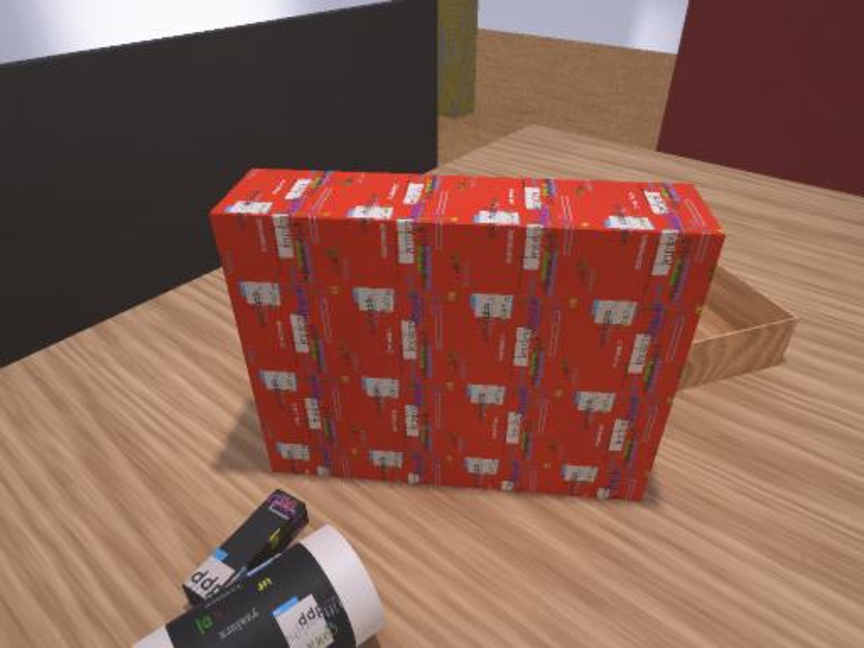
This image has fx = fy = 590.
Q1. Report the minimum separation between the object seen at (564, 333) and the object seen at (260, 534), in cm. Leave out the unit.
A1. 2.4

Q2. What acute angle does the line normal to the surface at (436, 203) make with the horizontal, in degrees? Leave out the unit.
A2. 90

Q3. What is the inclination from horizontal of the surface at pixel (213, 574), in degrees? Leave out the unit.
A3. 0

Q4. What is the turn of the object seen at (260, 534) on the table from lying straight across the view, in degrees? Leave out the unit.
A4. 60

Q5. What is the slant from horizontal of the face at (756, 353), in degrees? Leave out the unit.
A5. 90

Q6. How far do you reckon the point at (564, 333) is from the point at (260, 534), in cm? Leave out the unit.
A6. 18.4

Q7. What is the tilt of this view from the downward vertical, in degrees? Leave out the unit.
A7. 54

